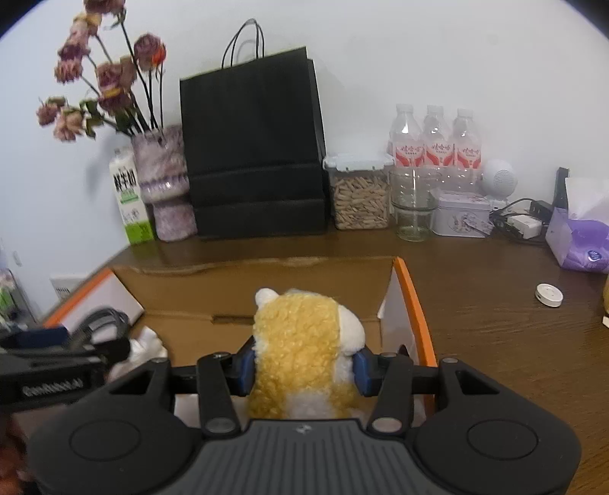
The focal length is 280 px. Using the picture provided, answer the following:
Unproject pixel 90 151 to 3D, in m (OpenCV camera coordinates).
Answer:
(-0.618, -0.354, 0.580)

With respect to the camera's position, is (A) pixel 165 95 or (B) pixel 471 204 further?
(A) pixel 165 95

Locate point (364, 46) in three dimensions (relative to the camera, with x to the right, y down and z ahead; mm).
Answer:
(110, -430, 396)

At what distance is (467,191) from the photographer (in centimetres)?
44.8

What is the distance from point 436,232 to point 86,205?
947 mm

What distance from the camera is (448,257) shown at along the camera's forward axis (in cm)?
37.0

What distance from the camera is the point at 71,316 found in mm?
219

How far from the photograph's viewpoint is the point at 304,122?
1.304 feet

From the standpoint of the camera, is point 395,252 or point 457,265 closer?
point 457,265

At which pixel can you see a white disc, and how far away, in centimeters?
[548,293], 24.9 centimeters

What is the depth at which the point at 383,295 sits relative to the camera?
0.831 feet

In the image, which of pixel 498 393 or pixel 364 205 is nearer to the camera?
pixel 498 393

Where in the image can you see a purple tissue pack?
[578, 240]

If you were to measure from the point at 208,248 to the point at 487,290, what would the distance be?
0.446 m

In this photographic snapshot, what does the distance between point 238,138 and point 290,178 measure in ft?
0.384

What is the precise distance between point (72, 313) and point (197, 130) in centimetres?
37.1

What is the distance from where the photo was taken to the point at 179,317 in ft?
0.995

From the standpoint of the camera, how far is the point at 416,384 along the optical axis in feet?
0.287

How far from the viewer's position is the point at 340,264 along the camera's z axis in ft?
0.798

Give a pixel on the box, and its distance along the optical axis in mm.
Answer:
(415,316), 165 mm
